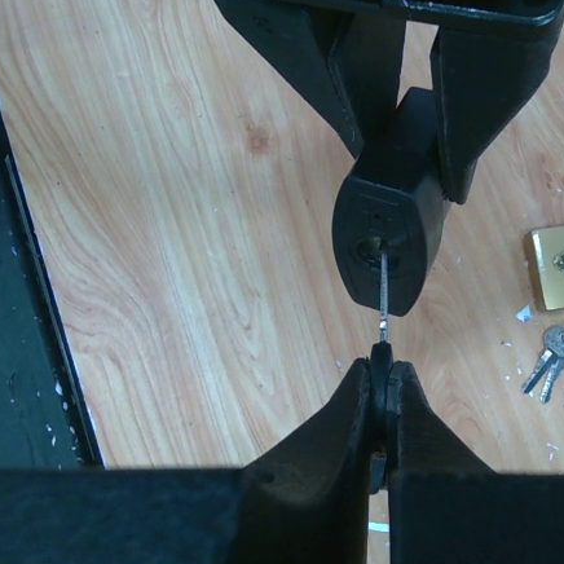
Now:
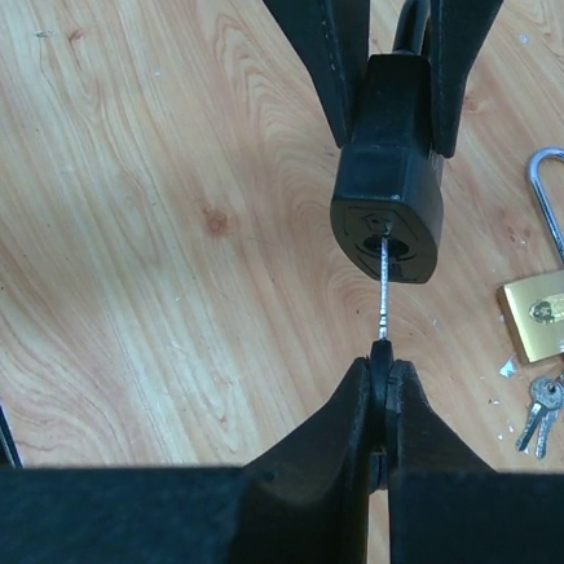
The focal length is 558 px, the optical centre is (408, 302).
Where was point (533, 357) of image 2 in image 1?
[551, 306]
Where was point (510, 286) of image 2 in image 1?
[539, 233]
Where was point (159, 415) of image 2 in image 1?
[191, 316]
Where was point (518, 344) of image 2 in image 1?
[538, 291]
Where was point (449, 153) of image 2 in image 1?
moved
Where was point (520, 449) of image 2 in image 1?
[525, 391]
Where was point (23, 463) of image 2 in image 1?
[69, 344]
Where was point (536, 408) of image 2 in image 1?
[546, 355]
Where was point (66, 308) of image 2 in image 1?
[114, 208]
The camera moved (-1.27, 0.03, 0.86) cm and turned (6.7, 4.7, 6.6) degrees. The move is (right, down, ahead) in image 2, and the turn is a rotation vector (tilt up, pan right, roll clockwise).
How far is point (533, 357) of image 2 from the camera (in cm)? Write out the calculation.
Match in image 1: (551, 306)
Lens distortion: small
With the camera's turn undone = (551, 306) rotated by (-6.7, -4.7, -6.6) degrees = (507, 357)
Disparity in x = 507 - 533 = -26 px
Pixels from centre = 507 - 408 = 99 px
Depth = (focal length × move right - pixels from centre × move ahead) / disparity = (558 × (-1.27) - 99 × 0.86) / (-26) = (-708.66 - 85.14) / (-26) = -793.8 / (-26) = 30.5 cm
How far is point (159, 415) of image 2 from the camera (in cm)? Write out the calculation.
Match in image 1: (191, 316)
Lens distortion: small
With the camera's turn undone = (191, 316) rotated by (-6.7, -4.7, -6.6) degrees = (140, 412)
Disparity in x = 140 - 159 = -19 px
Pixels from centre = 140 - 408 = -268 px
Depth = (focal length × move right - pixels from centre × move ahead) / disparity = (558 × (-1.27) - (-268) × 0.86) / (-19) = (-708.66 - (-230.48)) / (-19) = -478.18 / (-19) = 25.2 cm
